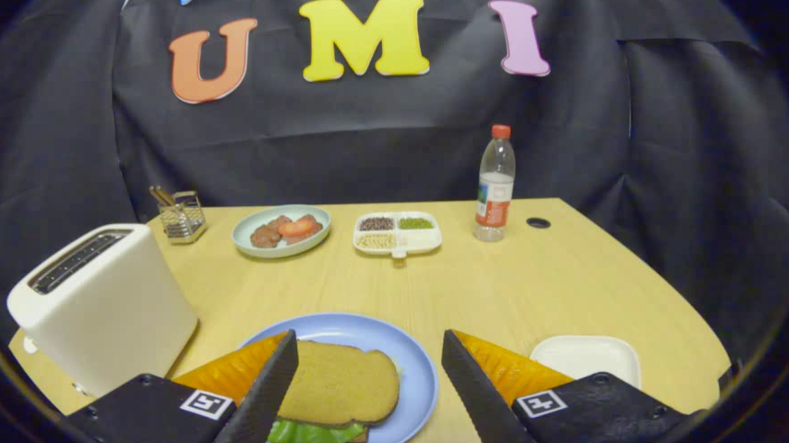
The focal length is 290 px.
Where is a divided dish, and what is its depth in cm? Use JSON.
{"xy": [398, 233], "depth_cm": 53.0}
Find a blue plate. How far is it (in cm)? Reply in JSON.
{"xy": [418, 397], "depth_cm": 19.8}
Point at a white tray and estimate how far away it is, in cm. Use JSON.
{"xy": [586, 357], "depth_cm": 21.1}
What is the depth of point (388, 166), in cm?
80.9
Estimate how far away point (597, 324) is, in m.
0.264
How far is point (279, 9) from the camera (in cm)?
61.9
